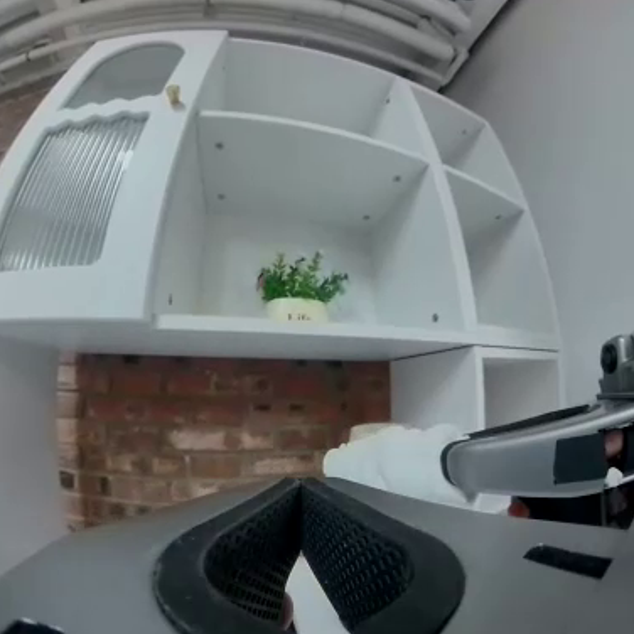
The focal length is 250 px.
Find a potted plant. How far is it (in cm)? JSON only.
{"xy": [295, 292], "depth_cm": 42.6}
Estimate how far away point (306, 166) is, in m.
0.39
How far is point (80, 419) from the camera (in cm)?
45.5
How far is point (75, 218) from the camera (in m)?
0.21
